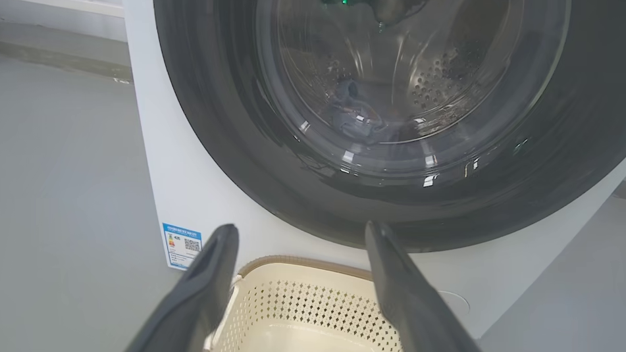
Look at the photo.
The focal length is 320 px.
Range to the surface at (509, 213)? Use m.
~0.323 m

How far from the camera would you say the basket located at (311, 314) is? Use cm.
~48.3 cm

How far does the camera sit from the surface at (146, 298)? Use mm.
~482 mm

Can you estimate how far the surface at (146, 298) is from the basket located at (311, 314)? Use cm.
~25.1 cm

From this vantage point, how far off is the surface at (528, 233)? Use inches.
~14.9 in

